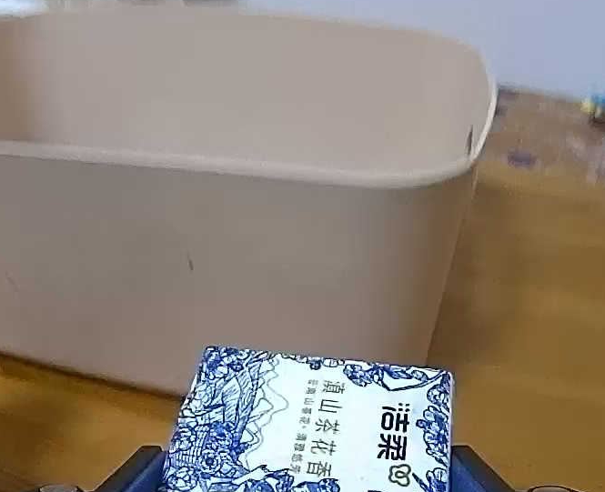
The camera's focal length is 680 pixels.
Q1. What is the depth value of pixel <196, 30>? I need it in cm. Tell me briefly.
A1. 36.8 centimeters or so.

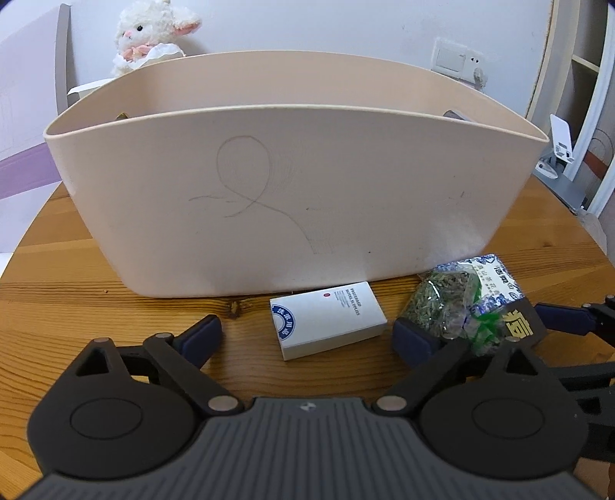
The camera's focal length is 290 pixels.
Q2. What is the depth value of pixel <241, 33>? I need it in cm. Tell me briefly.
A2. 39.9 centimeters or so.

